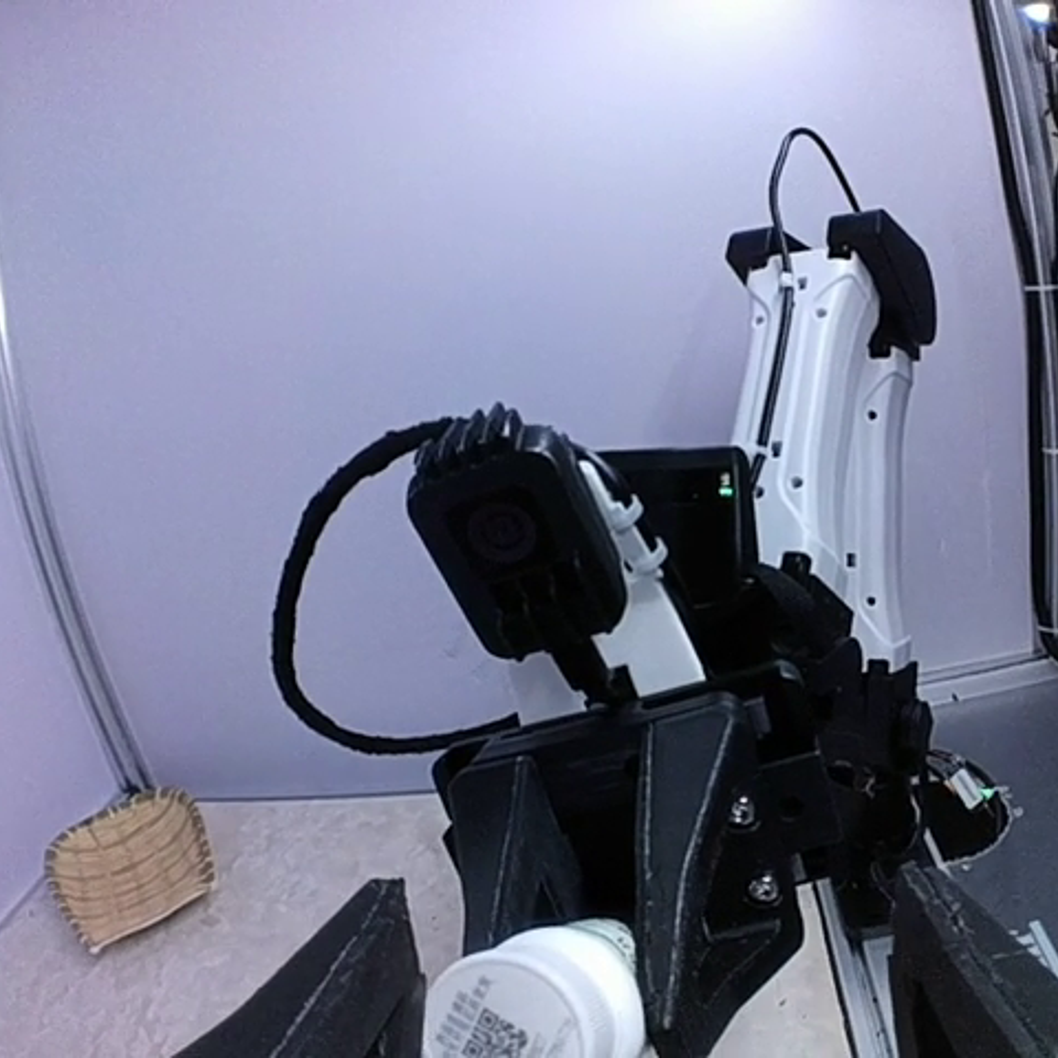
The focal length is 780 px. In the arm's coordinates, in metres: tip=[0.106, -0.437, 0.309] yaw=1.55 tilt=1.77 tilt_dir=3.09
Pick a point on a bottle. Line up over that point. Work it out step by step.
Bottle: at (536, 995)
Where the gripper would land: (681, 1032)
Offset right in the picture ≈ -0.017 m
Offset up in the picture ≈ -0.007 m, ignoring height (the point only appears above the landing spot because of the viewpoint)
Picture right, in the arm's axes = (cos(yaw), sin(yaw)) = (cos(1.55), sin(1.55)) = (0.021, 1.000)
Picture up, in the arm's axes = (-sin(yaw), cos(yaw)) = (-1.000, 0.021)
Move = offset right × picture right + offset up × picture up = -0.017 × (0.021, 1.000) + (-0.007) × (-1.000, 0.021) = (0.007, -0.017) m
Target = tip + move = (0.106, -0.437) + (0.007, -0.017) = (0.113, -0.454) m
Length of the move = √(0.007² + (-0.017)²) = 0.018 m
Lined up before moving (within 0.02 m)? 0.018 < 0.02, so yes
